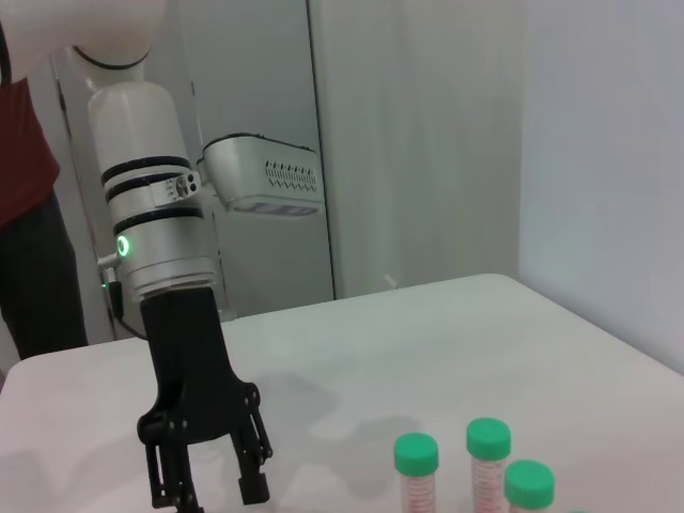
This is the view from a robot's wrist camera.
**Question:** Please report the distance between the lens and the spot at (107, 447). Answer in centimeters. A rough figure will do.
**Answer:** 54 cm

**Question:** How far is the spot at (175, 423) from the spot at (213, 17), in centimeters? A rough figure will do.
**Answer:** 190 cm

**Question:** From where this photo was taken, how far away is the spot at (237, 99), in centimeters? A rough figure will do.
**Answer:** 214 cm

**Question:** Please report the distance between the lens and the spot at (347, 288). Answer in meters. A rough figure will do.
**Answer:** 2.28 m

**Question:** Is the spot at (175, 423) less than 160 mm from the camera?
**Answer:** no

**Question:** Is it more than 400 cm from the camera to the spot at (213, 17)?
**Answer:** no

